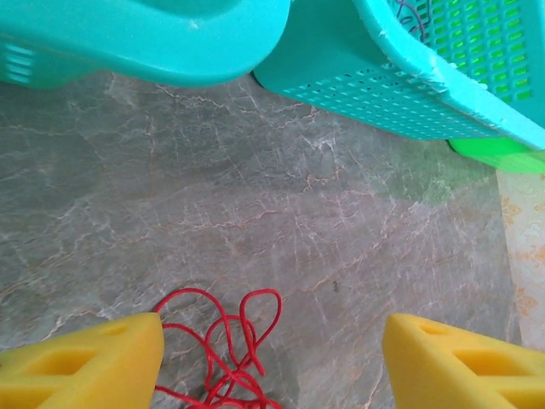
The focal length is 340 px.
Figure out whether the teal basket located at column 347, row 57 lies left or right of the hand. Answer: right
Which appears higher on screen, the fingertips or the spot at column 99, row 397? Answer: the fingertips
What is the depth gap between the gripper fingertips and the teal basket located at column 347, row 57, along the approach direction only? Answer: about 9.1 cm
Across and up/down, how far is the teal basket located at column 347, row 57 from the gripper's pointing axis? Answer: 3.2 cm to the right and 6.7 cm up
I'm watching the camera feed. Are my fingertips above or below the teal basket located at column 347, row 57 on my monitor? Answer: below
